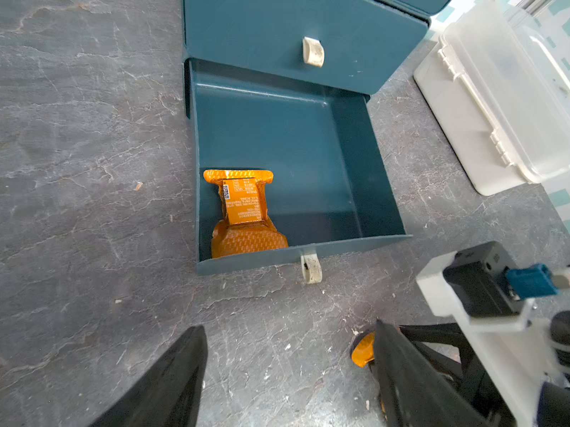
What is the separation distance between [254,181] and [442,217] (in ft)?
0.918

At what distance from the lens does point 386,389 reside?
0.081m

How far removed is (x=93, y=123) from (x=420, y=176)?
0.403m

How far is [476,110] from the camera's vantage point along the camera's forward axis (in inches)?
14.34

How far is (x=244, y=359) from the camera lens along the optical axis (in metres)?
0.197

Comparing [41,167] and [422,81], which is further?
[422,81]

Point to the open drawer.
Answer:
[255, 261]

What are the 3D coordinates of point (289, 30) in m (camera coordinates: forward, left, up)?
(0.172, -0.003, 0.127)

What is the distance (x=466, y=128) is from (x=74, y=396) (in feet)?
1.779

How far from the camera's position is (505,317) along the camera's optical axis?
13.1 cm

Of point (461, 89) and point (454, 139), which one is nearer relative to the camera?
point (461, 89)

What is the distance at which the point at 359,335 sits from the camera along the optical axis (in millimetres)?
238

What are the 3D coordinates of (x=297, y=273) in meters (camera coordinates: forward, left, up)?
(0.238, -0.012, -0.056)

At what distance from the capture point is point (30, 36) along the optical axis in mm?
223

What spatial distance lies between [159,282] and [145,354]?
0.048 meters

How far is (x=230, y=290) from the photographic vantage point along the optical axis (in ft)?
0.692

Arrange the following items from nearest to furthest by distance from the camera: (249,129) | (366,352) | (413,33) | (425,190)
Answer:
(413,33), (366,352), (249,129), (425,190)

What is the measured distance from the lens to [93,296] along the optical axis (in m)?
0.177
